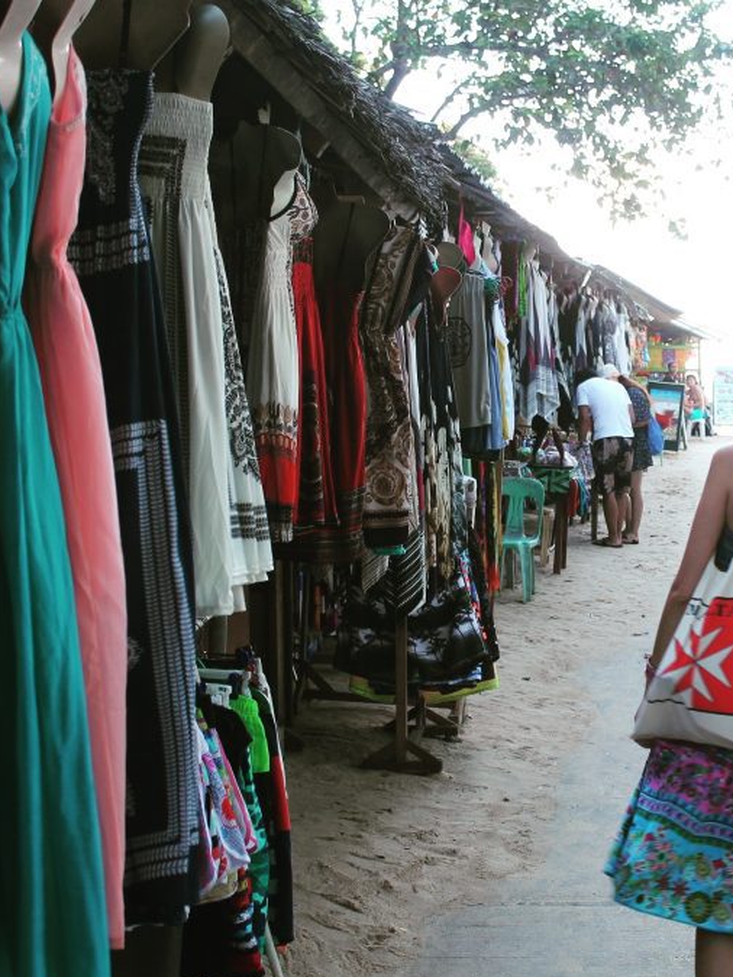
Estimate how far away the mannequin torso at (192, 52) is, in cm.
263.7
